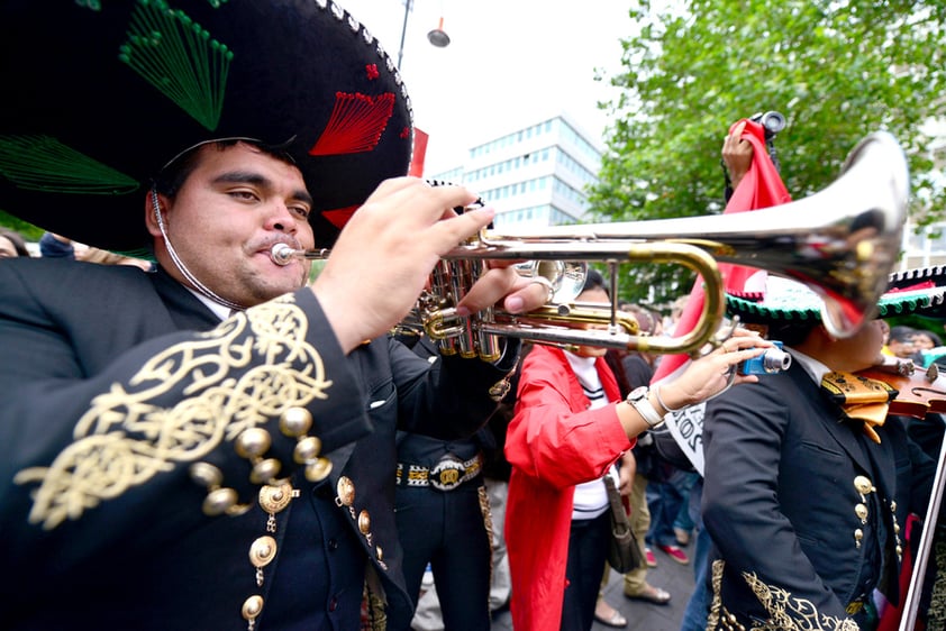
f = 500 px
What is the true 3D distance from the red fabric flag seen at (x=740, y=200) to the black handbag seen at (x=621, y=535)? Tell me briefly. I'd say 1.00 m.
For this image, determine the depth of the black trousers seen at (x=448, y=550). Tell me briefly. Close to 1.27 m.
